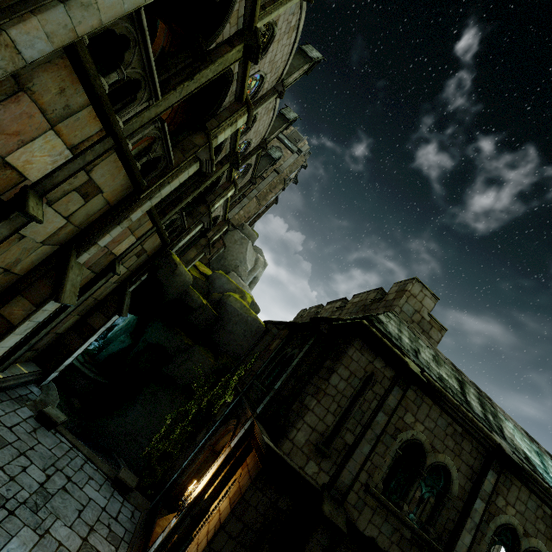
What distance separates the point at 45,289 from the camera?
26.9 ft

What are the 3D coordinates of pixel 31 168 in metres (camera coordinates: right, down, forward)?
(-5.23, -2.29, 5.90)

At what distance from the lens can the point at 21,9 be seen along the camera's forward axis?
3709mm

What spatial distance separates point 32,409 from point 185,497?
757 centimetres

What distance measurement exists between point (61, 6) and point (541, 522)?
1645 cm

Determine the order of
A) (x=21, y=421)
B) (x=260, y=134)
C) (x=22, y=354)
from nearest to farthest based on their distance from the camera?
1. (x=21, y=421)
2. (x=22, y=354)
3. (x=260, y=134)

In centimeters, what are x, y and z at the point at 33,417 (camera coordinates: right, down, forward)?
(-942, 547, 1071)

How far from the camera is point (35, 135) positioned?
5.47 metres

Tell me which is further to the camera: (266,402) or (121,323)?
(121,323)

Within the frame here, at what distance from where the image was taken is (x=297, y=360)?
1004cm

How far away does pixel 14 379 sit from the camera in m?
10.9

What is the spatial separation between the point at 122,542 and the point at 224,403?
696 cm

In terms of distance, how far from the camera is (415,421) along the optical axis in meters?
8.12

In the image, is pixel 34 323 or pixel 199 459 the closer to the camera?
pixel 34 323

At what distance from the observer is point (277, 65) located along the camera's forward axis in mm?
17469

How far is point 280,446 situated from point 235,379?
901 cm

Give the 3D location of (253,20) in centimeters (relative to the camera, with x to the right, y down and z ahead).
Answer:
(-68, -761, 821)

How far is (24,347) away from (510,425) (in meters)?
18.3

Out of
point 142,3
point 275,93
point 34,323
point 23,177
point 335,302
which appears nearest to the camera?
point 142,3

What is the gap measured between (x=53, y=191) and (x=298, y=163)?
1347 inches

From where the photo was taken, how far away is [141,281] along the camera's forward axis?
49.2 ft

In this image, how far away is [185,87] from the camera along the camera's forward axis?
25.3 feet

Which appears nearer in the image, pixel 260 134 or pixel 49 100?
pixel 49 100
